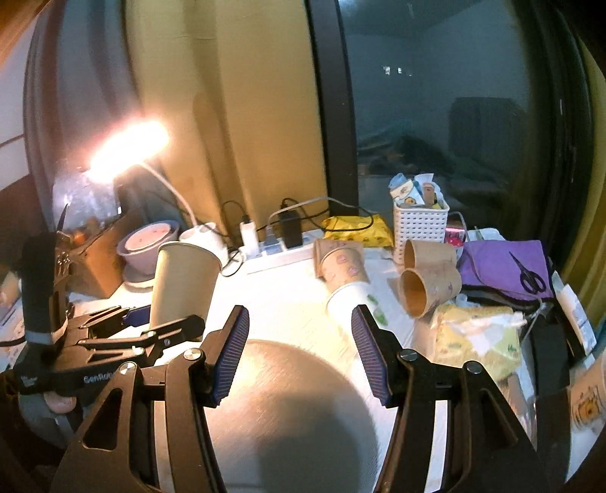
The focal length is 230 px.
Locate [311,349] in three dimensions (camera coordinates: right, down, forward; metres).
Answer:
(0.015, 0.133, 0.292)

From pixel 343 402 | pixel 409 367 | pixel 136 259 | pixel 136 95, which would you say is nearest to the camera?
pixel 409 367

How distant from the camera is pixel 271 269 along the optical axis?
45.7 centimetres

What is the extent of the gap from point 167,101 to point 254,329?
1.419 ft

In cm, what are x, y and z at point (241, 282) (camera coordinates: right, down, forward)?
(-11.2, 6.4, 43.0)

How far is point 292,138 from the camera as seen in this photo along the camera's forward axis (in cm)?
41.1

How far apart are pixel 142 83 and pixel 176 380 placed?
494mm

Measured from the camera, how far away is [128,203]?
48.2 centimetres

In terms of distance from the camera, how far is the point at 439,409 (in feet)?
0.61

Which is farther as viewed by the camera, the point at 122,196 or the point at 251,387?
the point at 122,196

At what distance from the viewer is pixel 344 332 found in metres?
0.27

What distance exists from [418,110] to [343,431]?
2.102 feet

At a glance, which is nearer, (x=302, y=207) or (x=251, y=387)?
(x=251, y=387)

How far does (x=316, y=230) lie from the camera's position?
1.710 ft

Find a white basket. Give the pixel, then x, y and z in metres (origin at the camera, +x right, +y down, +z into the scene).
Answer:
(420,228), at (0.211, -0.037, 0.371)

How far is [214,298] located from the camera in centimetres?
40.4

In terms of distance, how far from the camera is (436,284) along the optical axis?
278 mm

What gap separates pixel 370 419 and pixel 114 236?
2.029ft
